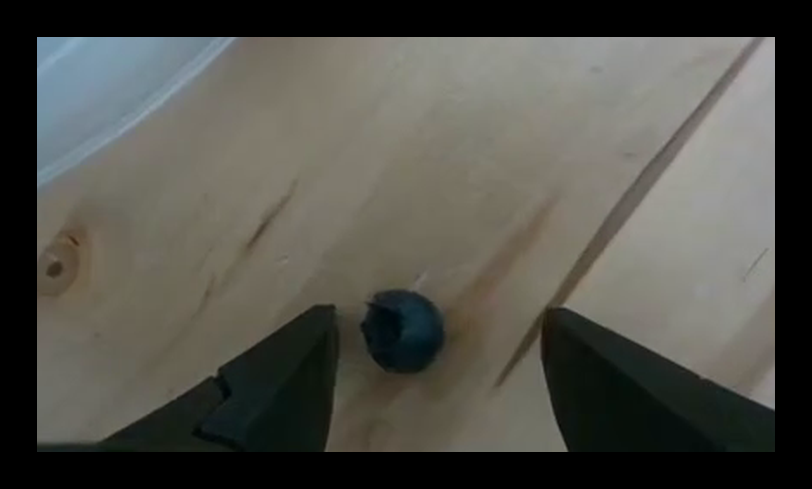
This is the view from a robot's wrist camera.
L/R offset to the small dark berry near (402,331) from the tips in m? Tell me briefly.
Close to 0.008 m left.
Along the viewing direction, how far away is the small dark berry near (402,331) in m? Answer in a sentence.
The depth is 0.107 m.
